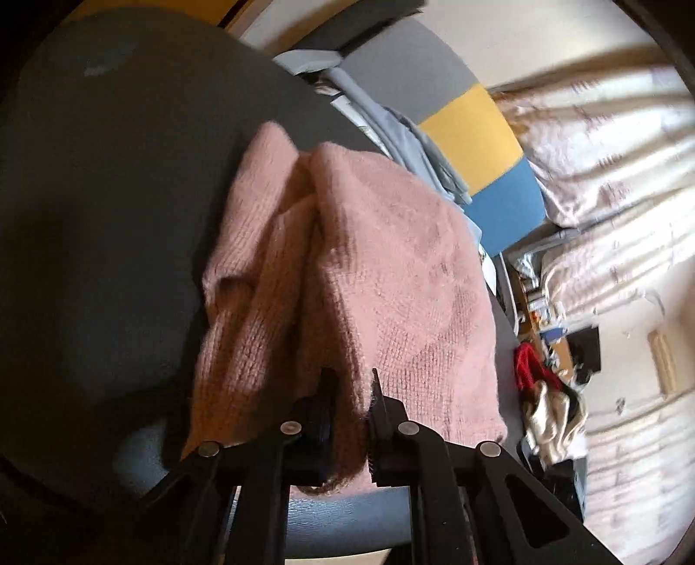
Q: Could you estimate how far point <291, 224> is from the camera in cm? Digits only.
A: 15.8
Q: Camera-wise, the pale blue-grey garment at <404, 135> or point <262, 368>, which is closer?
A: point <262, 368>
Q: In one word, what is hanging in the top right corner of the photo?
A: Curtain
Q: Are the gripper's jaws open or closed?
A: The jaws are nearly closed, with only a narrow gap between their tips.
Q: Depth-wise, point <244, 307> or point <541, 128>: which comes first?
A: point <244, 307>
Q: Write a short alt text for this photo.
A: A black gripper reaches down to a folded pink knitted garment on a dark surface in a cluttered room.
